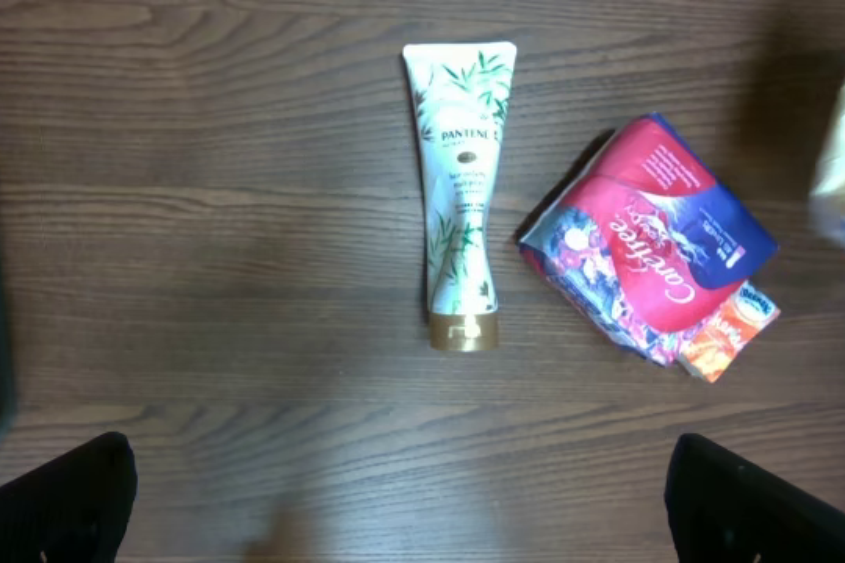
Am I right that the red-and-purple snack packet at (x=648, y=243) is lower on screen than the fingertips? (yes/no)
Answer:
no
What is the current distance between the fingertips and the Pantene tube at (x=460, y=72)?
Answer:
0.309 metres
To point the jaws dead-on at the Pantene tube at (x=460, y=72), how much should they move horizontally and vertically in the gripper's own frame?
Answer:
0.048 metres right, 0.049 metres up
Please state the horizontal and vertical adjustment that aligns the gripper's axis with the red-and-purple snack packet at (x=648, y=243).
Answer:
0.166 metres right, 0.047 metres down
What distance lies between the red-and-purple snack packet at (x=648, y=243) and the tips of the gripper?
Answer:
0.289 metres
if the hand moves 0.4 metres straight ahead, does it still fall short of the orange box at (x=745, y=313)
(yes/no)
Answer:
no
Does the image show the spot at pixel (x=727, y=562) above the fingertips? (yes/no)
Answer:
no
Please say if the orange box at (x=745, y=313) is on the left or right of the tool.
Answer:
right
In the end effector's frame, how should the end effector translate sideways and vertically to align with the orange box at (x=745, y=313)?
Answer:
0.253 metres right, 0.105 metres down
